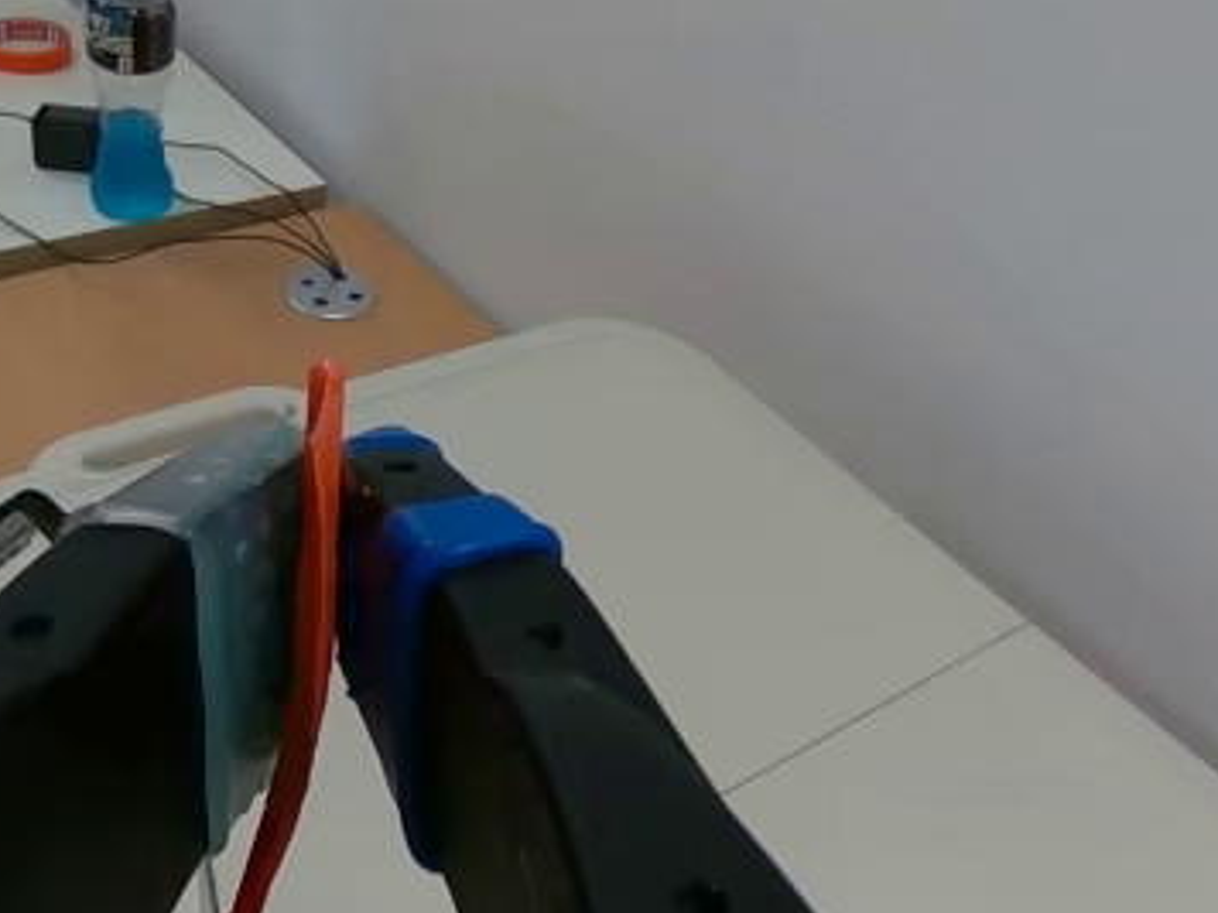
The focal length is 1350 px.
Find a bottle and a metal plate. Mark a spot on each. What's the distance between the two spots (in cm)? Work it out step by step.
Bottle: at (131, 11), depth ≈ 101.1 cm
Metal plate: at (326, 295), depth ≈ 108.7 cm
Difference across the image ≈ 25.1 cm
Depth difference = 108.7 - 101.1 = 7.6 cm
Straight-line distance = √(difference across the image² + depth difference²) = √(25.1² + 7.6²) = 26.2 cm
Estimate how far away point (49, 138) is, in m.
1.145
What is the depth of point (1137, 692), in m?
0.701
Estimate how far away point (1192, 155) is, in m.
0.595
